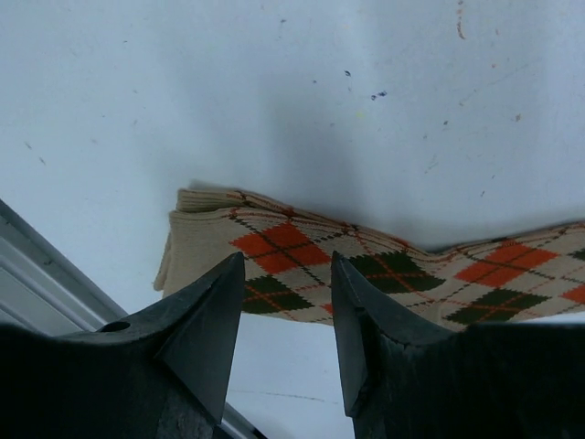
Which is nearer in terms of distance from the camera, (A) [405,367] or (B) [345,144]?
(A) [405,367]

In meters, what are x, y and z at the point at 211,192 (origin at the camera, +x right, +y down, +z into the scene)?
(-0.041, -0.012, 0.168)

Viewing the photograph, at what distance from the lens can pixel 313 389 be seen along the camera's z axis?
0.950 feet

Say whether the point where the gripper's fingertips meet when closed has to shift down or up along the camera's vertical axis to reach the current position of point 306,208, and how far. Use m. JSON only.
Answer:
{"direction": "up", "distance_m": 0.023}

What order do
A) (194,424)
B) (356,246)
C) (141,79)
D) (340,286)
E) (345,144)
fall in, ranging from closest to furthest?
(194,424)
(340,286)
(141,79)
(345,144)
(356,246)

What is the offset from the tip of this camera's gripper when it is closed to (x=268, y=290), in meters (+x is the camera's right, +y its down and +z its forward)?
(-0.012, 0.022, 0.053)

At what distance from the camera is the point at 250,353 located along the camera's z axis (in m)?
0.254

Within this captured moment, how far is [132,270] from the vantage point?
20.0 cm

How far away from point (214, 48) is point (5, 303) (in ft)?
0.642

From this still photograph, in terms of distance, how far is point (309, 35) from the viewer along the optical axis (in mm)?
131

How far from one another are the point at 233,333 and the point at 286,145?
8.1cm

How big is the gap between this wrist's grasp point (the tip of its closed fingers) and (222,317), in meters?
0.046

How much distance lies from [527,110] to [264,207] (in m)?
0.123

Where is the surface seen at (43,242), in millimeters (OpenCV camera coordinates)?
(-134, 13, 186)

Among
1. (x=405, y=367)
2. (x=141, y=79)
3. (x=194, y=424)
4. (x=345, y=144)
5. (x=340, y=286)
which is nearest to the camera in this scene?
(x=405, y=367)

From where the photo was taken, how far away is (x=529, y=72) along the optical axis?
0.143 metres

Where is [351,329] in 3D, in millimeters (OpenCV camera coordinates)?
(13, 28, 90)

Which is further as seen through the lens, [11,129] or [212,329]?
[11,129]

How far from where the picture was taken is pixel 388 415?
0.063 metres

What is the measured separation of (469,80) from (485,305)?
137 millimetres

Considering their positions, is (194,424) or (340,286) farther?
(340,286)

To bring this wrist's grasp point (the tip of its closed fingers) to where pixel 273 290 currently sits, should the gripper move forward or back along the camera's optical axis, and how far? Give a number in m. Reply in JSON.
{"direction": "forward", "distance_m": 0.053}

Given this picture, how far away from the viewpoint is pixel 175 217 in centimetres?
16.0

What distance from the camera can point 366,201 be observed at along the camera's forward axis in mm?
178

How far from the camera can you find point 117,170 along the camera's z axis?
0.532 feet

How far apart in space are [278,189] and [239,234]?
2.8cm

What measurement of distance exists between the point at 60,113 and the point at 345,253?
0.142 m
